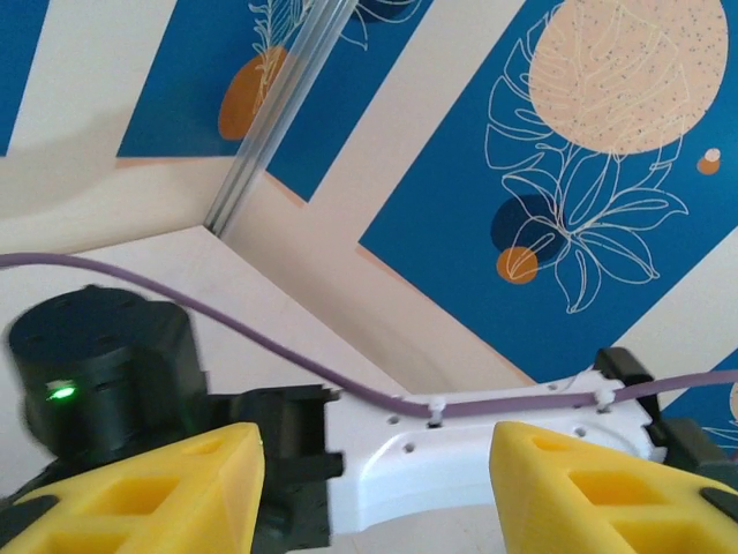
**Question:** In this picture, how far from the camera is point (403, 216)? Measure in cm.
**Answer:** The camera is 75 cm from point (403, 216).

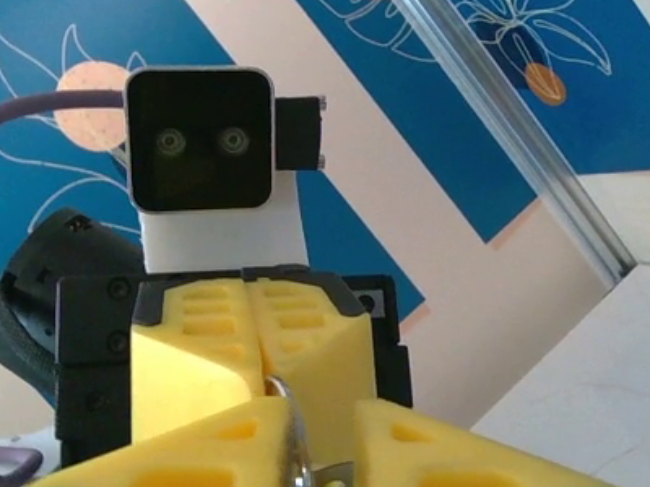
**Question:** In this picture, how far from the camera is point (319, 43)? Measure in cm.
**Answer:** The camera is 78 cm from point (319, 43).

